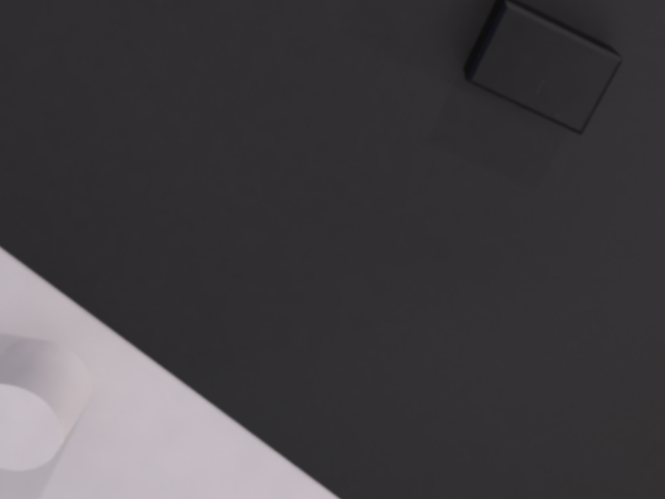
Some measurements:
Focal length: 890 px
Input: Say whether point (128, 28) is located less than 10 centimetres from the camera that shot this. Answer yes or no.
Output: no
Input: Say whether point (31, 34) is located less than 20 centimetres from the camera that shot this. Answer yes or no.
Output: no
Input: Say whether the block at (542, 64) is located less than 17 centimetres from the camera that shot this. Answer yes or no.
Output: no
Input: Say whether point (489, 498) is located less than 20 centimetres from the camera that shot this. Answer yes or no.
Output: no
